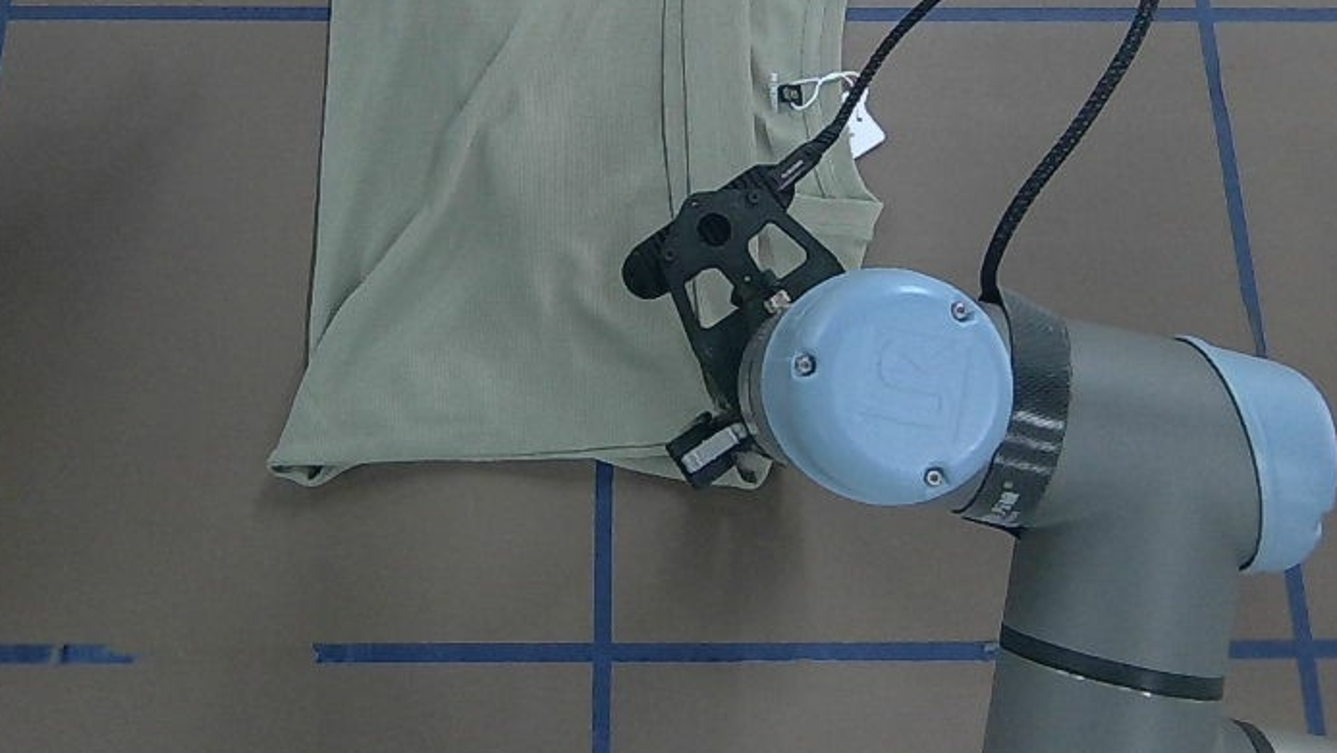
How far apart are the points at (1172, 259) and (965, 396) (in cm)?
47.2
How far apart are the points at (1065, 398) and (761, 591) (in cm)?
36.2
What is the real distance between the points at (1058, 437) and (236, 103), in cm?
59.9
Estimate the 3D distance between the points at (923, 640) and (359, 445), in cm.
33.9
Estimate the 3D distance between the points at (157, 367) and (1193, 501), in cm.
60.1
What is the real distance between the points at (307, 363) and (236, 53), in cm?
22.4
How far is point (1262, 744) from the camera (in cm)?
45.8
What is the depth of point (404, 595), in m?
0.765
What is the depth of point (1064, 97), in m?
0.885
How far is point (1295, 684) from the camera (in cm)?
75.8
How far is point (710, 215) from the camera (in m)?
0.596
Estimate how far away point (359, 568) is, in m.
0.772
